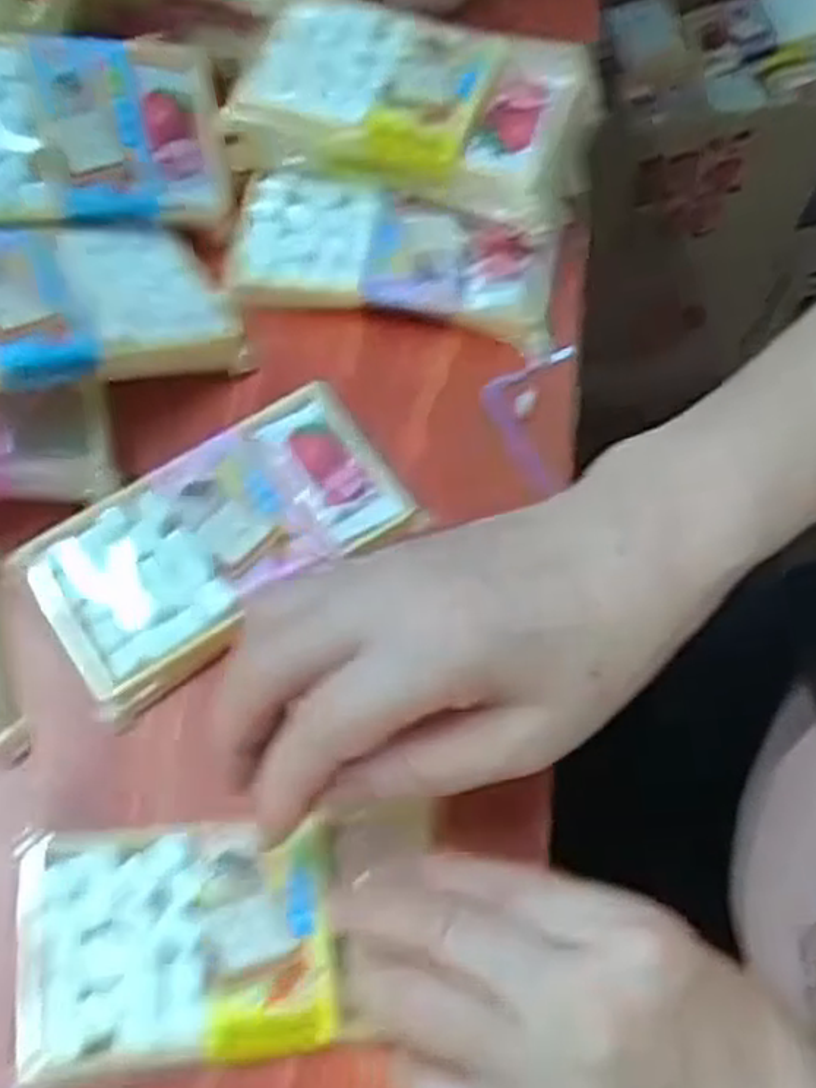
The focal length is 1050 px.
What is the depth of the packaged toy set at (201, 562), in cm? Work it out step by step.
Edge pixels: (57, 642), (378, 450)
Real span ≈ 13.5 cm
Span in the image = √((378 − 57)² + (642 − 450)²) = 374 px
Distance from the camera = focal length × real span / span in the image = 1050 × 13.5 / 374 = 37.9 cm
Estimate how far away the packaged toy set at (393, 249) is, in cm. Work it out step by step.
Edge pixels: (235, 229), (553, 285)
Real span ≈ 13.1 cm
Span in the image = √((553 − 235)² + (285 − 229)²) = 323 px
Distance from the camera = focal length × real span / span in the image = 1050 × 13.1 / 323 = 42.6 cm
